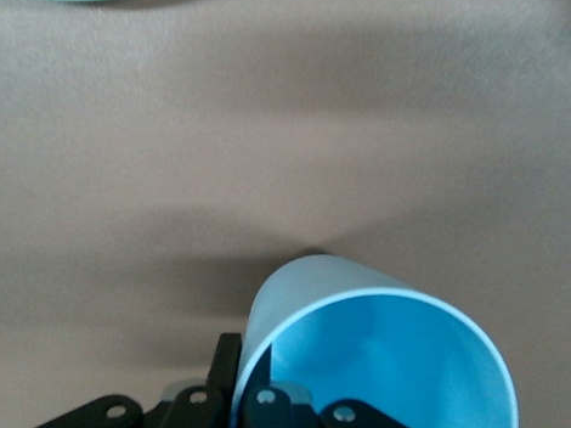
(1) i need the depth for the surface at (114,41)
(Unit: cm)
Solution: 17.0
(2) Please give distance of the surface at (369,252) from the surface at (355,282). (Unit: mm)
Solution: 71
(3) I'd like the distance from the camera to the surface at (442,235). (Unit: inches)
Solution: 8.0
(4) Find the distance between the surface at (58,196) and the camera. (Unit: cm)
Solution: 18.8
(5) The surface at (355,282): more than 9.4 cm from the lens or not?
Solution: Yes.
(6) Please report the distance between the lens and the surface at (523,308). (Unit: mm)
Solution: 219
